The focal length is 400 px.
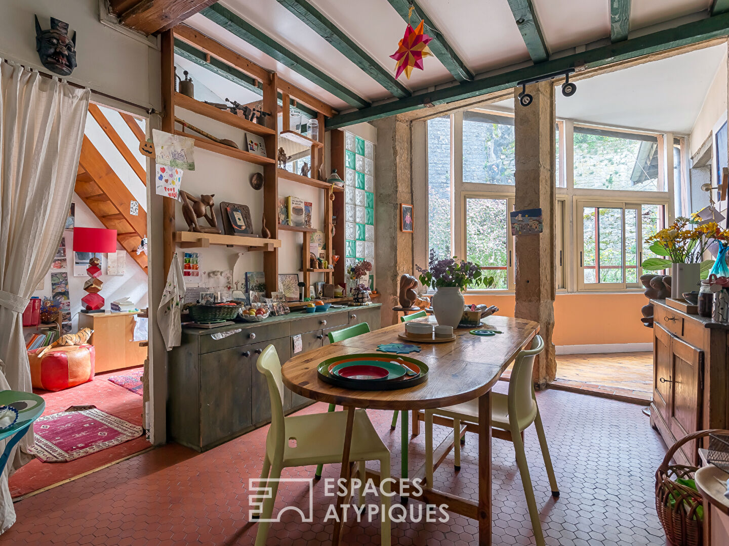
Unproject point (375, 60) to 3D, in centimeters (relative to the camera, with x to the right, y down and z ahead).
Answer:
(9, -180, 338)

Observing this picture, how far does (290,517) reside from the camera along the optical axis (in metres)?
2.00

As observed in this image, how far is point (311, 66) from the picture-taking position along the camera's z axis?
11.4ft

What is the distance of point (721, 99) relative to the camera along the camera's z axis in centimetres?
442

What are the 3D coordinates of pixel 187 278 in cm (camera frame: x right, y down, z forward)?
(-138, 4, 303)

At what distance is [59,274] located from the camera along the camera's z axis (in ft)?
15.2

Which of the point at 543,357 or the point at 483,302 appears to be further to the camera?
the point at 483,302

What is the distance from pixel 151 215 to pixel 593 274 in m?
5.82

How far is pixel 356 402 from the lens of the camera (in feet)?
4.16

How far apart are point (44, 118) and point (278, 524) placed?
8.12 ft

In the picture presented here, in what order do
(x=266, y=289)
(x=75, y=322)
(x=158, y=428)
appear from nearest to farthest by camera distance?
(x=158, y=428)
(x=266, y=289)
(x=75, y=322)

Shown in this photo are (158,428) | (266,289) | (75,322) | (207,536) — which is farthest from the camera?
(75,322)

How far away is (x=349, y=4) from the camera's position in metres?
2.65

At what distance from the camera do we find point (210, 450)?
2.67 metres

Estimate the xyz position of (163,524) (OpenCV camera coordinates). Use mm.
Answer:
(-977, 1224, 1898)

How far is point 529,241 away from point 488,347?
2.34 meters

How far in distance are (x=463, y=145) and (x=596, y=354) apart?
355 centimetres

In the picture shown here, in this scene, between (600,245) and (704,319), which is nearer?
(704,319)

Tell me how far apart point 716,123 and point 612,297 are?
240 centimetres

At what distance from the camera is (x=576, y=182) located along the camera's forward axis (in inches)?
234

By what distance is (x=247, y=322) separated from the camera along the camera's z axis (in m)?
3.01

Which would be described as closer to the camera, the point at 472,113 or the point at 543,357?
the point at 543,357

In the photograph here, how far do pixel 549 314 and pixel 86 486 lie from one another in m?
4.04
